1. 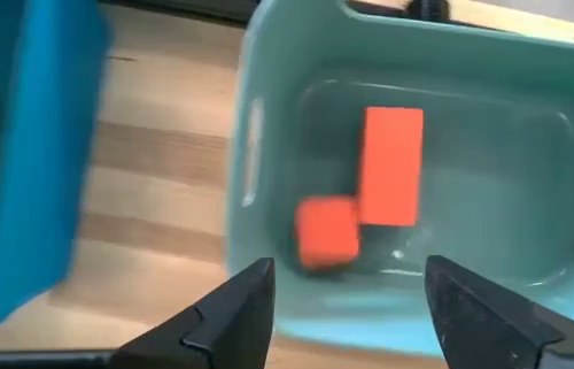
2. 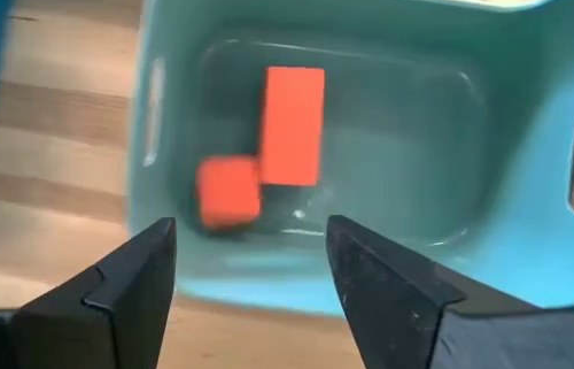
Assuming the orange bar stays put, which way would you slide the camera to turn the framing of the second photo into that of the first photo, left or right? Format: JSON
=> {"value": "left"}
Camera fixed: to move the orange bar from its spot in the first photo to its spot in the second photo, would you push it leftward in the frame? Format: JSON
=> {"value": "yes"}
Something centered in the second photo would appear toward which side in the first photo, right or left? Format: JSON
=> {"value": "right"}
